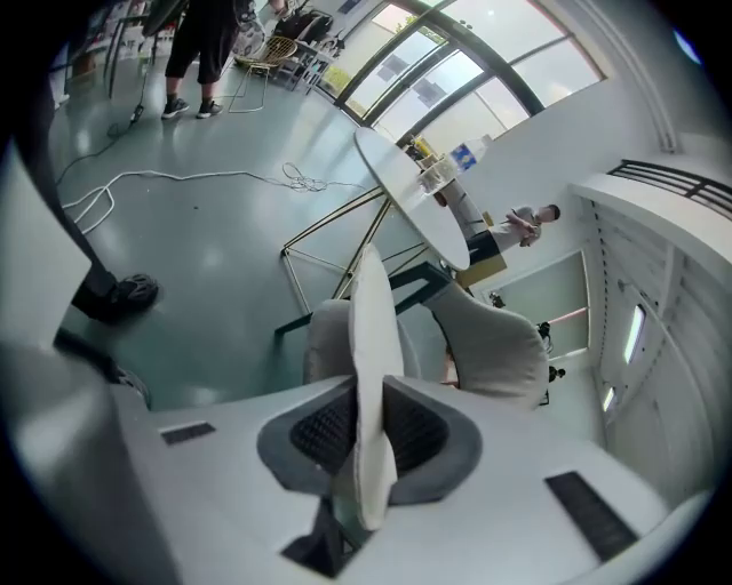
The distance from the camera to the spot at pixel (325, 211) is 1.13 m.
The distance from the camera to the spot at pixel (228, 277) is 0.60 m.
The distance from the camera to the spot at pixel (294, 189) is 1.01 m.
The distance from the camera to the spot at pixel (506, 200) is 2.13 m.
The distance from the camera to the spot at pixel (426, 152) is 2.25 m.
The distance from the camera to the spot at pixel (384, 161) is 0.34 m.
